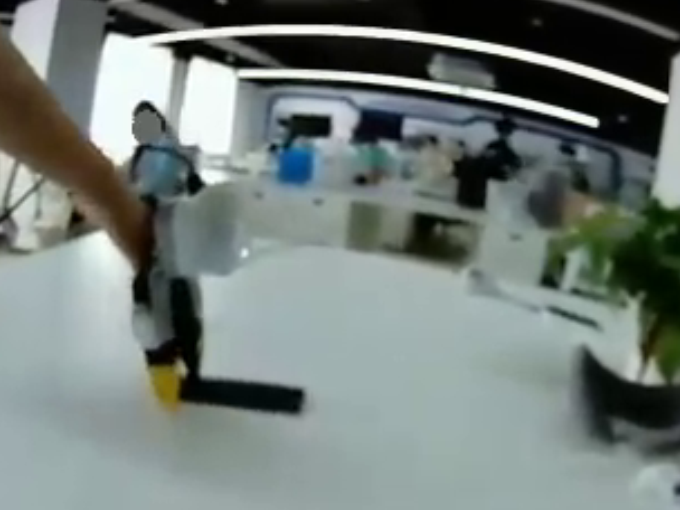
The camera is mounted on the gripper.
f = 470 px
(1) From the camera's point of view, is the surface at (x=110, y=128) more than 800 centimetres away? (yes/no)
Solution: no
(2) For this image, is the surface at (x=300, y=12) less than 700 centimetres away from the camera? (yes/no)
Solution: yes
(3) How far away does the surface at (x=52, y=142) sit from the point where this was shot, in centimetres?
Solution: 33.5 centimetres
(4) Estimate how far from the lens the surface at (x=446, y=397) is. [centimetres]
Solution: 49.4 centimetres
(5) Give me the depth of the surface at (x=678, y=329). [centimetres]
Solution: 42.2 centimetres
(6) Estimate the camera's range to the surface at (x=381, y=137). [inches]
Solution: 213.7 inches
